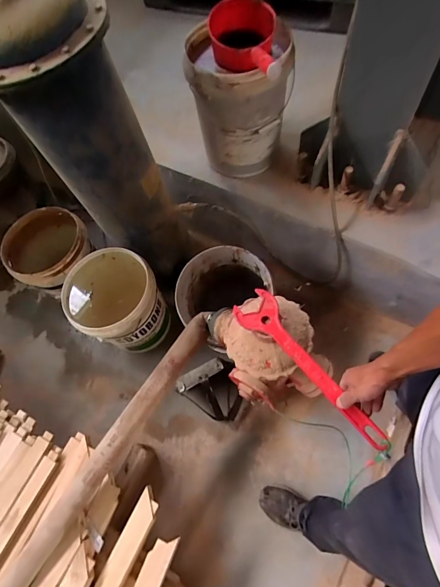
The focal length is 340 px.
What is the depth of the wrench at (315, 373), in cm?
68.0
